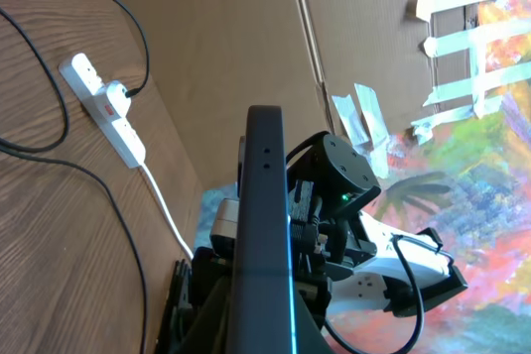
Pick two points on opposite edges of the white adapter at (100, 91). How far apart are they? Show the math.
Physical size ≈ 20.1 cm
Edges: (75, 56), (145, 153)
Size in pixels = sqrt((145 - 75)^2 + (153 - 56)^2) = 120 px
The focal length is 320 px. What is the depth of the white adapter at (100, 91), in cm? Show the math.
Depth = focal length * physical size / size in pixels = 320 * 20.1 / 120 = 53.6 cm
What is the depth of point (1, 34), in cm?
38.0
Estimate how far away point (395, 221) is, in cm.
115.4
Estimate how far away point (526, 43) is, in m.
0.883
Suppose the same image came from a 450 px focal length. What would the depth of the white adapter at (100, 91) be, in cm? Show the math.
Depth = focal length * physical size / size in pixels = 450 * 20.1 / 120 = 75.4 cm
